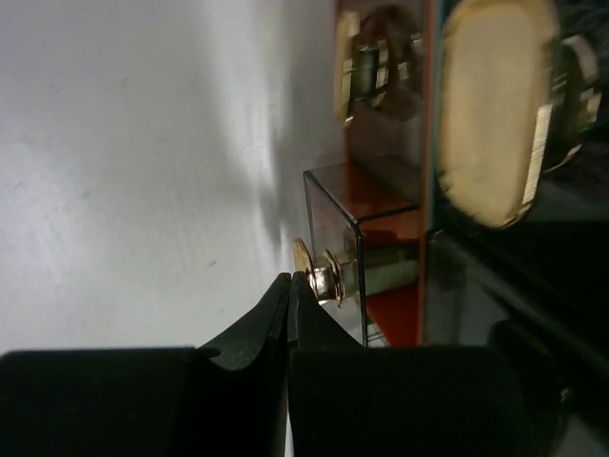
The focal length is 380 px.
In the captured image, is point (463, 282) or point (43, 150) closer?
point (463, 282)

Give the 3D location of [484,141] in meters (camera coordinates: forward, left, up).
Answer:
(0.068, -0.033, 0.016)

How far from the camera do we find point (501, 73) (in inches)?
2.42

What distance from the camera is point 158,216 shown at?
0.173 m

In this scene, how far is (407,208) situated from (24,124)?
0.148 m

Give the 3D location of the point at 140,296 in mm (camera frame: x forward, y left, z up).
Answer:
(188, 84, -33)

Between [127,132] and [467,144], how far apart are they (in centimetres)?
13.6

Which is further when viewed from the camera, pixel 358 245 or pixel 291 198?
pixel 291 198

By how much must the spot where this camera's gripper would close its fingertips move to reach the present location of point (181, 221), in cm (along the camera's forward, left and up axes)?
(2.8, 5.4, 2.4)

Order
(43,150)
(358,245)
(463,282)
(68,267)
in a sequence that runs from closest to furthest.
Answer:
(463,282) → (358,245) → (43,150) → (68,267)

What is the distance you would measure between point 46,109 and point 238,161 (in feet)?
0.251

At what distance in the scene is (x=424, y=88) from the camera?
0.101m

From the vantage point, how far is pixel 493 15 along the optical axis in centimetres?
6.0

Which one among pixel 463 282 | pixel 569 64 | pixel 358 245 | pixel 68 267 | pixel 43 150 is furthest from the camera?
pixel 68 267

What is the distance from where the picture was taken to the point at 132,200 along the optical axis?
0.167m

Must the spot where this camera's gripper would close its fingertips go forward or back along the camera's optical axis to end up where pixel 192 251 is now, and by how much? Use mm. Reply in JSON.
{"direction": "forward", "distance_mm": 36}

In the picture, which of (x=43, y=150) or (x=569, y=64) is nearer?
(x=569, y=64)

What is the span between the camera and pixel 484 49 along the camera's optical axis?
2.49 inches

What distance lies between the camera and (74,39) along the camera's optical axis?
13.7cm

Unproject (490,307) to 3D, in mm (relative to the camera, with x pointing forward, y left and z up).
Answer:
(95, -47, -19)

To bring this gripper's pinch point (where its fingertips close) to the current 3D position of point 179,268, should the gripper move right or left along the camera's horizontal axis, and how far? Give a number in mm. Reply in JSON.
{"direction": "left", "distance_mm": 58}

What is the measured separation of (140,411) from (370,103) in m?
0.126

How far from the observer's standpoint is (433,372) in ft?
0.105

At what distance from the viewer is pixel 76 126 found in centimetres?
14.9

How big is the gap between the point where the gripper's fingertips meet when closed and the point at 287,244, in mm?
50

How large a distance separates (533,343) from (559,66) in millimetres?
58

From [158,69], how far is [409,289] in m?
0.130
